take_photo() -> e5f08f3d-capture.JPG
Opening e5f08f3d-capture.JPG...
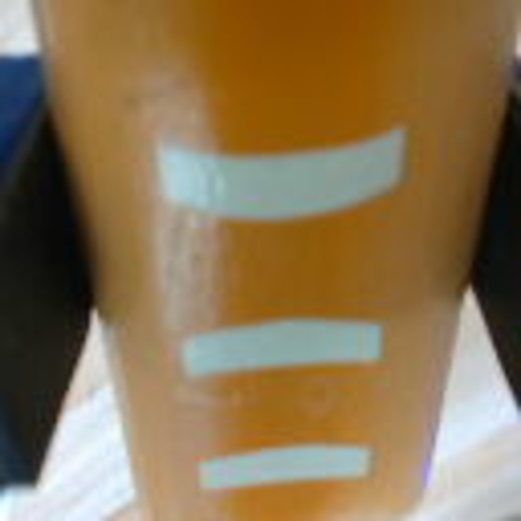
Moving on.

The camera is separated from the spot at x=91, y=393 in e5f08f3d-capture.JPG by 27.1 centimetres.
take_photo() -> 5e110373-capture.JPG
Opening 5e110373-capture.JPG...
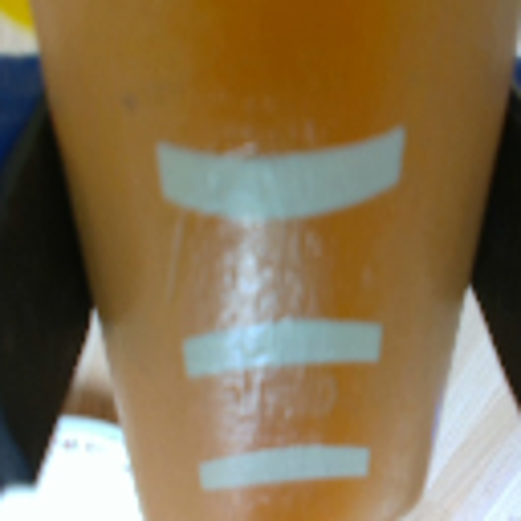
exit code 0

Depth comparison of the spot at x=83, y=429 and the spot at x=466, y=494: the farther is the spot at x=466, y=494.
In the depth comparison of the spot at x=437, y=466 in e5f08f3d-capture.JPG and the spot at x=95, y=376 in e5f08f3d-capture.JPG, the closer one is the spot at x=95, y=376 in e5f08f3d-capture.JPG.
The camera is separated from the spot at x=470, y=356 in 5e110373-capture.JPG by 36.8 centimetres.
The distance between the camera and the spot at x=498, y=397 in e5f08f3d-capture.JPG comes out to 29.1 centimetres.
